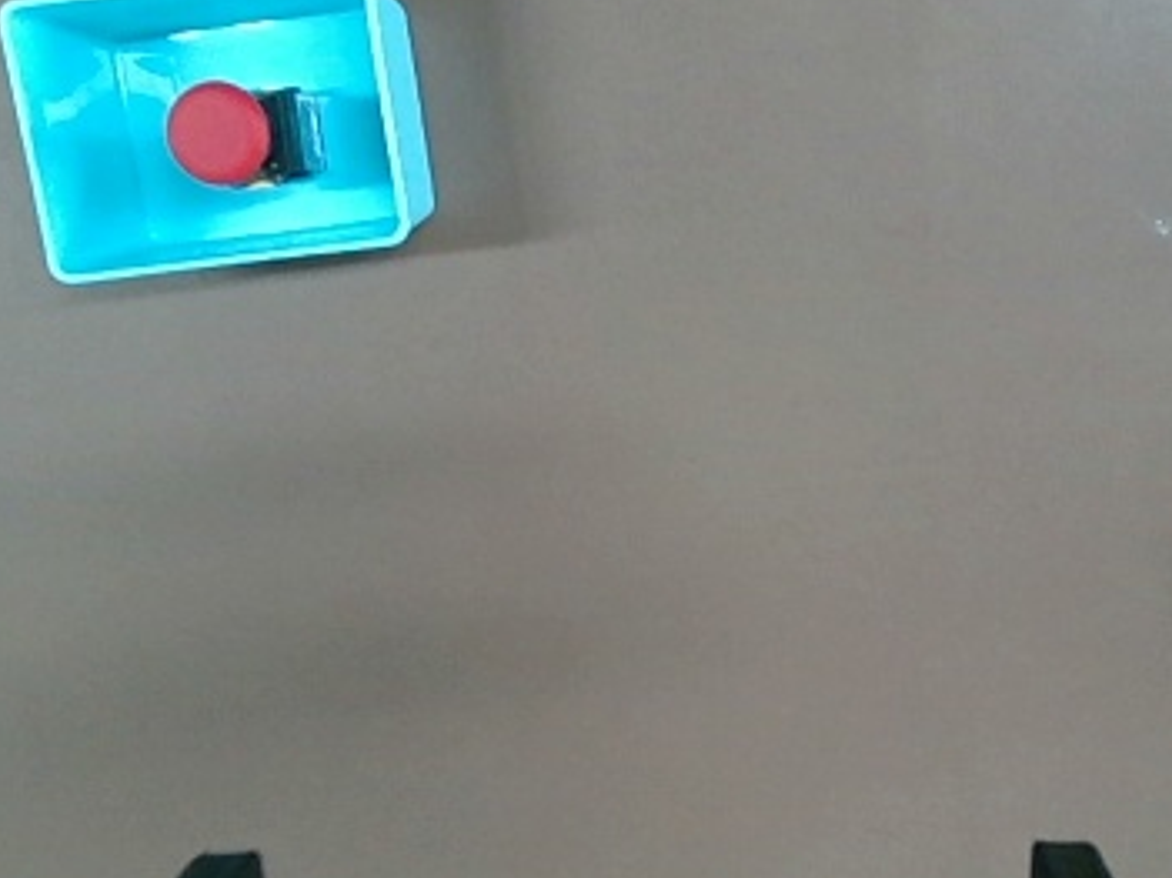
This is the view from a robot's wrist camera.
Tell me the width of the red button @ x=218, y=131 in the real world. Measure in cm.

3.9 centimetres

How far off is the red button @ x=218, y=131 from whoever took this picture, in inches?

19.2 inches

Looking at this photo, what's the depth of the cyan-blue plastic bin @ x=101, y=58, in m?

0.542 metres

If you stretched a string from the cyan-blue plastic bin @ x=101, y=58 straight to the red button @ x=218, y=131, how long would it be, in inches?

3.9 inches

